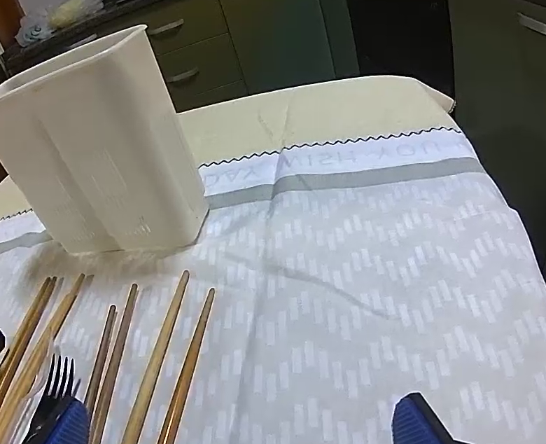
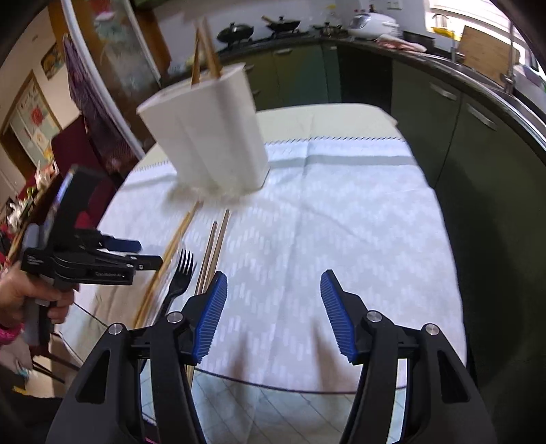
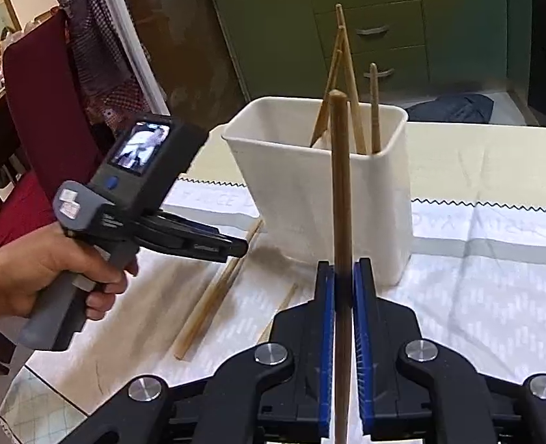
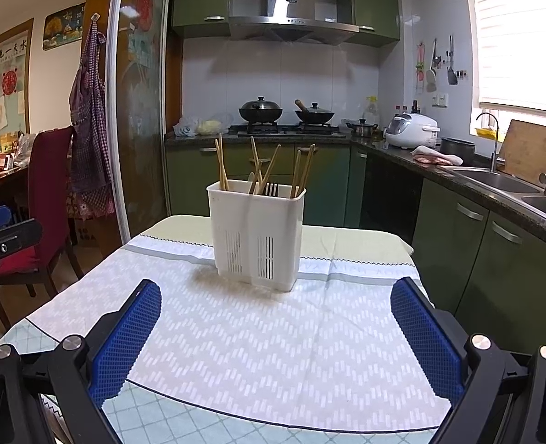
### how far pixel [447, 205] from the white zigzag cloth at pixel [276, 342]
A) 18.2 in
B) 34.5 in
B) 34.5 in

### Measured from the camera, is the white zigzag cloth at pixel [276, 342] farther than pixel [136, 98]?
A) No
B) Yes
A) No

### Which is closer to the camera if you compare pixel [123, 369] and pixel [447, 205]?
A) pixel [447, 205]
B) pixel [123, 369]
B) pixel [123, 369]

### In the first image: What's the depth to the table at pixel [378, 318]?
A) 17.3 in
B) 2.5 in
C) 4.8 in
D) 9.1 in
D) 9.1 in

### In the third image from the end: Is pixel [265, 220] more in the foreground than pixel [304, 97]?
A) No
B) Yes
B) Yes

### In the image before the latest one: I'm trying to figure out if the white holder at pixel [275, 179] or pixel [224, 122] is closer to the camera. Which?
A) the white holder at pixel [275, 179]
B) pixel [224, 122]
A) the white holder at pixel [275, 179]

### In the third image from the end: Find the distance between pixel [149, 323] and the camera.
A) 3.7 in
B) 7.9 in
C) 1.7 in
B) 7.9 in

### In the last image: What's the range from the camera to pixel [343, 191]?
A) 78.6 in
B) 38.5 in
A) 78.6 in

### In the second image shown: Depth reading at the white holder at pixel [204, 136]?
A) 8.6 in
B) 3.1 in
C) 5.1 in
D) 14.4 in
A) 8.6 in

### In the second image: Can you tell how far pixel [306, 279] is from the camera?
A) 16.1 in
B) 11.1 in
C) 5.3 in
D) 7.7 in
D) 7.7 in

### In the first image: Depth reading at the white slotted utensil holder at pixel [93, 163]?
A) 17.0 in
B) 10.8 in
B) 10.8 in

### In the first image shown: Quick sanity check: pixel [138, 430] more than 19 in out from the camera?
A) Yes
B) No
B) No

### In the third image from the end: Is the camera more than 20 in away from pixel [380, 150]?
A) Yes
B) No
B) No

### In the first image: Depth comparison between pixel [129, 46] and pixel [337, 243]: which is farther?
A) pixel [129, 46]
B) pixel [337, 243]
B) pixel [337, 243]

